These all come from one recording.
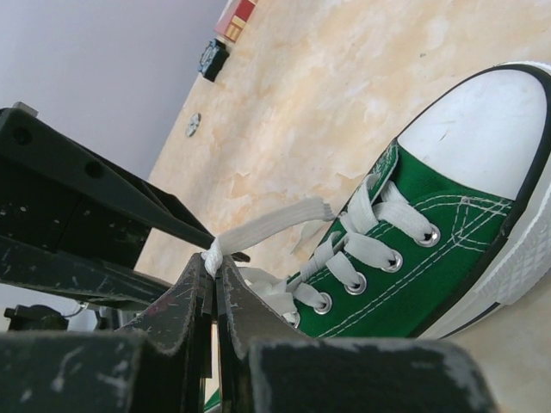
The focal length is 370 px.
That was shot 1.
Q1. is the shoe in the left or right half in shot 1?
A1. right

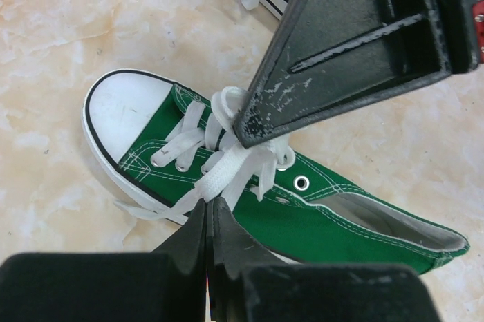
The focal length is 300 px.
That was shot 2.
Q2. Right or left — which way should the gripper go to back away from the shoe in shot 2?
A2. right

